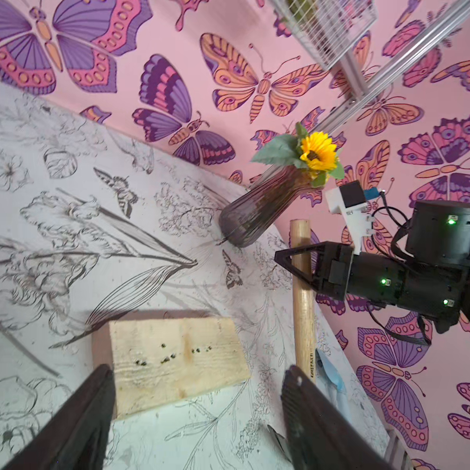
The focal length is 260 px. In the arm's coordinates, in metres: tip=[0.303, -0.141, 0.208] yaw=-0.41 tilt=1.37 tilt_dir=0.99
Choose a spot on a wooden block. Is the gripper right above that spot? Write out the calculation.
Wooden block: at (177, 359)
Spot straight below the gripper: (23, 465)
Gap right in the image ≈ 0.108 m
Gap up in the image ≈ 0.093 m
Image right, in the arm's axes = (cos(yaw), sin(yaw)) = (cos(-0.41), sin(-0.41)) = (0.917, -0.399)
Image up, in the arm's axes = (-sin(yaw), cos(yaw)) = (0.399, 0.917)
Move = gap right · image right + gap up · image up = 0.108 · (0.917, -0.399) + 0.093 · (0.399, 0.917) = (0.136, 0.042) m
New position = tip + move = (0.303, -0.141) + (0.136, 0.042) = (0.439, -0.099) m
Length of the move = √(0.136² + 0.042²) = 0.142 m
Lined up (within 0.02 m)? 0.142 ≥ 0.02, so no
